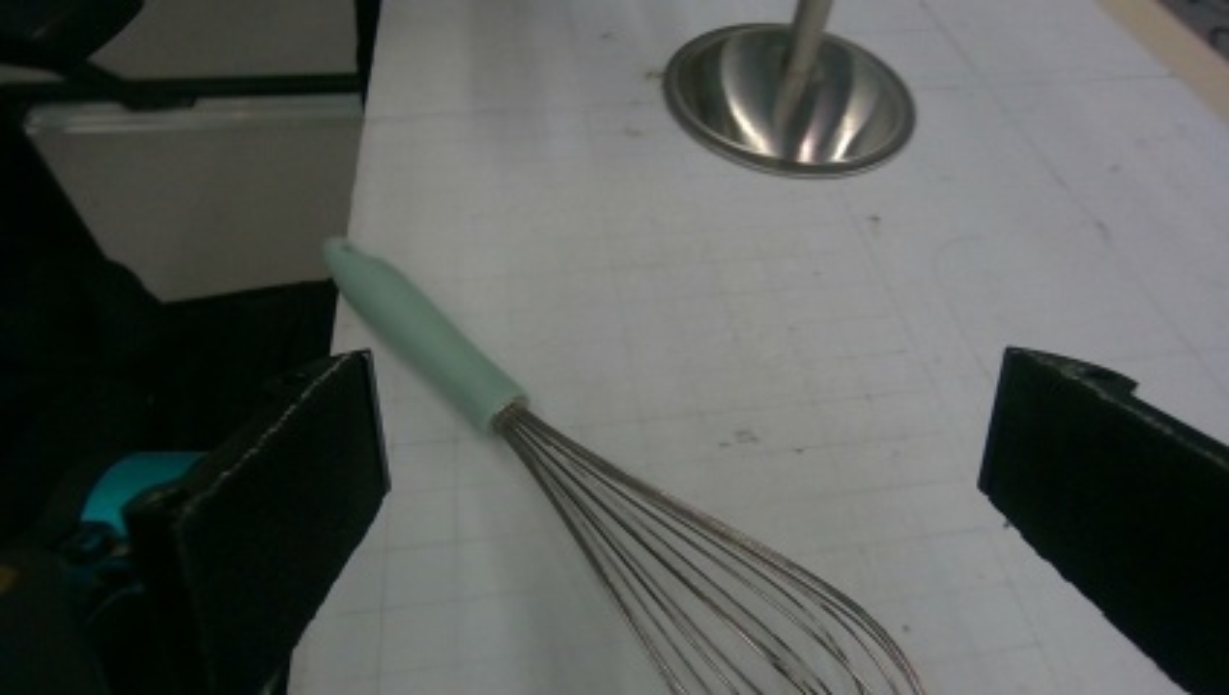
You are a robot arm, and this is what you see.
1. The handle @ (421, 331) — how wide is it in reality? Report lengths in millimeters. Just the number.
23
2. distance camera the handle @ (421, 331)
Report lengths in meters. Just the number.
0.244
